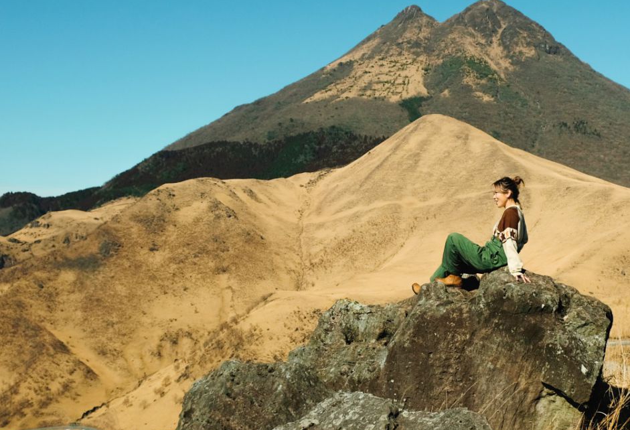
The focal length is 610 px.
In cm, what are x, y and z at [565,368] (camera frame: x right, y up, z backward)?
(228, -140, -569)

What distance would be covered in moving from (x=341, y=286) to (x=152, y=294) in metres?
16.2

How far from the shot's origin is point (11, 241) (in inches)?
3029

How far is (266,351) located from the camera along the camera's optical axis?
28.1 m

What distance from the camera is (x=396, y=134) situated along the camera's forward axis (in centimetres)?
7248

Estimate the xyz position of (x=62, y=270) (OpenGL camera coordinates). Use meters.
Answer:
(-19.92, -4.41, -47.49)

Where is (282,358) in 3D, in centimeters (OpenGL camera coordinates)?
(-144, -629, -2675)

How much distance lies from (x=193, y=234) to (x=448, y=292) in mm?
48173

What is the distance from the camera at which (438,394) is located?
240 inches

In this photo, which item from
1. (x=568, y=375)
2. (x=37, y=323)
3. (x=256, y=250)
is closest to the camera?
(x=568, y=375)

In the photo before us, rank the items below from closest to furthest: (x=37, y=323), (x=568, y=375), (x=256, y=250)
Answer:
1. (x=568, y=375)
2. (x=37, y=323)
3. (x=256, y=250)

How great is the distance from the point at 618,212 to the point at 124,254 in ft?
120

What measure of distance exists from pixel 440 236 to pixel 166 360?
22269 mm

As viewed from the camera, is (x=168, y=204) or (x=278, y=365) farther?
(x=168, y=204)

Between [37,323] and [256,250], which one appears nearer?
[37,323]

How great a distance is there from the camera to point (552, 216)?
44195 millimetres

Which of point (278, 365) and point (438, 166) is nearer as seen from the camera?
point (278, 365)

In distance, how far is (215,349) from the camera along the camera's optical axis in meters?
30.9

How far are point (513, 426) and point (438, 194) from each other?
50220 mm

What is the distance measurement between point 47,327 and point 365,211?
93.6 ft

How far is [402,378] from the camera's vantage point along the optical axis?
629 cm

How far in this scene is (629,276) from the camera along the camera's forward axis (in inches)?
1273

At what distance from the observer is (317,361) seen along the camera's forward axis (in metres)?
7.94
